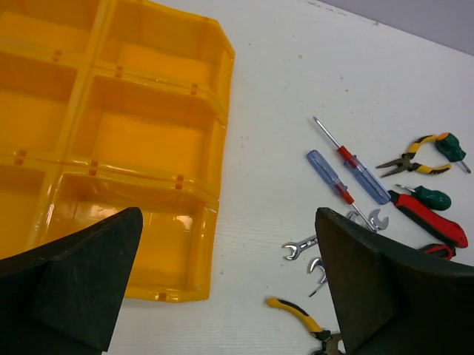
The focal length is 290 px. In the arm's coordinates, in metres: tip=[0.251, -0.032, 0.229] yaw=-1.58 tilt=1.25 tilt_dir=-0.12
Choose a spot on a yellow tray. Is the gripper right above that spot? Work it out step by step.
Yellow tray: at (148, 140)
Where the gripper would land: (180, 255)
Gap right in the image ≈ -0.052 m
Gap up in the image ≈ 0.151 m
Image right, in the arm's axes = (cos(yaw), sin(yaw)) = (cos(-1.58), sin(-1.58)) = (-0.009, -1.000)
Image up, in the arm's axes = (-sin(yaw), cos(yaw)) = (1.000, -0.009)
Move = gap right · image right + gap up · image up = -0.052 · (-0.009, -1.000) + 0.151 · (1.000, -0.009) = (0.151, 0.051) m
New position = tip + move = (0.251, -0.032) + (0.151, 0.051) = (0.402, 0.019) m
Length of the move = √(0.151² + 0.051²) = 0.159 m
Lined up (within 0.02 m)? 0.159 ≥ 0.02, so no
